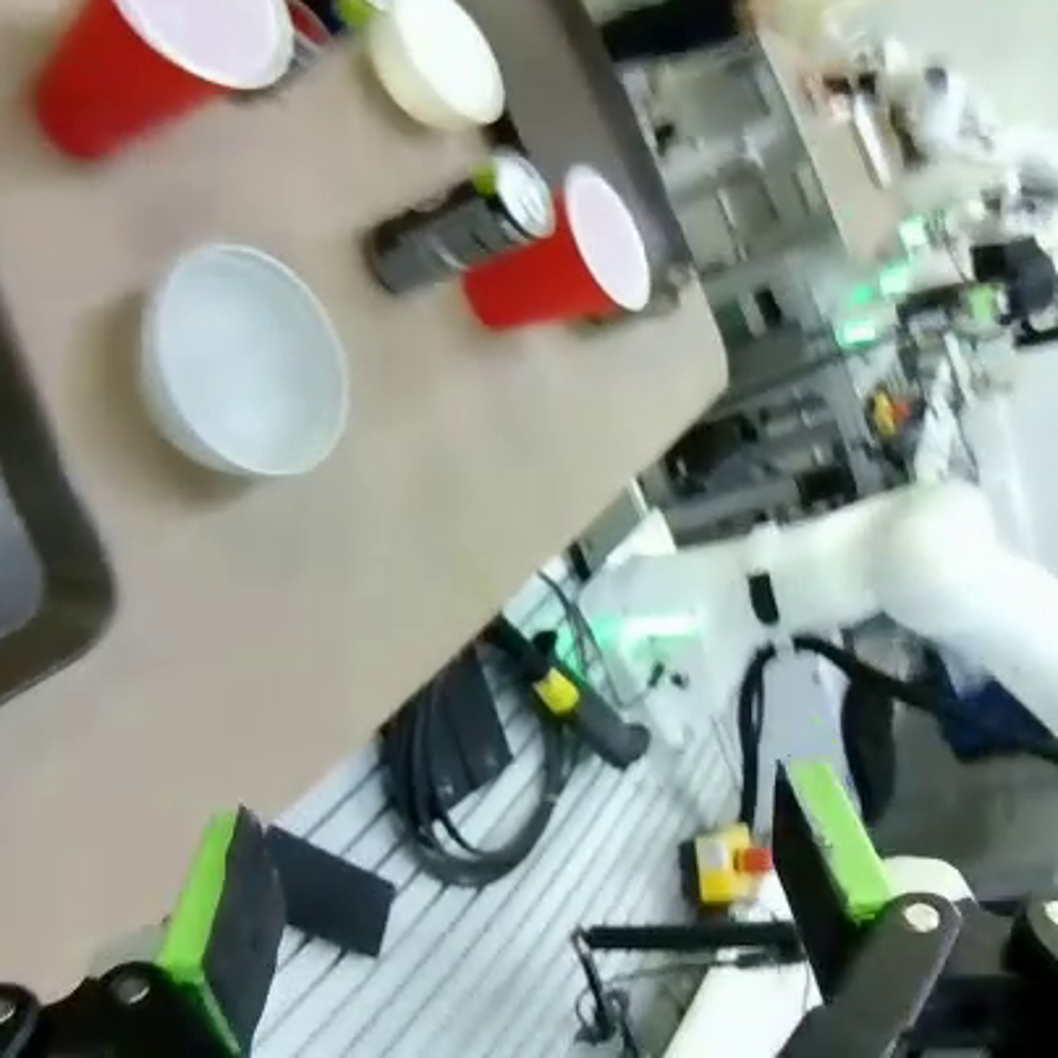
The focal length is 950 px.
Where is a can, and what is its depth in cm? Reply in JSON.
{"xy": [491, 213], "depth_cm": 51.2}
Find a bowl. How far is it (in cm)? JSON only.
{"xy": [242, 349], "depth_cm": 47.0}
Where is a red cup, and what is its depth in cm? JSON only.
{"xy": [182, 24], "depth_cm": 37.0}
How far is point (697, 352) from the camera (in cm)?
101.1
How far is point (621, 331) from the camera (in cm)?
88.0
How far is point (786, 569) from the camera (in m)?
0.938
